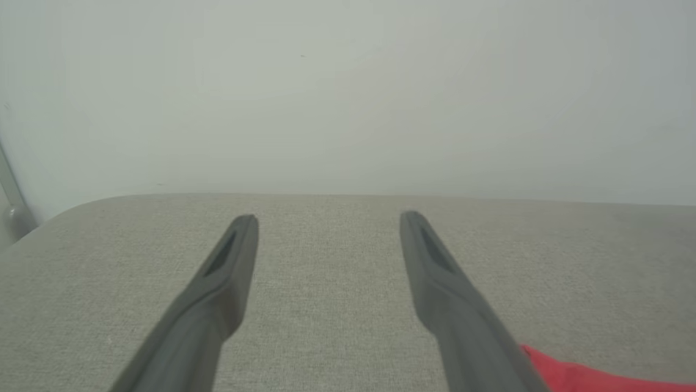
Checking point [386, 142] against point [60, 345], the farther from the camera turns out to be point [386, 142].
Seen from the camera, of point [370, 175] and point [455, 220] the further one is point [370, 175].
The range from the camera to point [658, 200] is 0.710 m.
The distance between the lens and point [298, 342] is 0.260 m.
Measured from the camera, point [623, 0] is 0.544 m away.
The direct distance between point [623, 0] and point [370, 175] works out to 0.487 m.
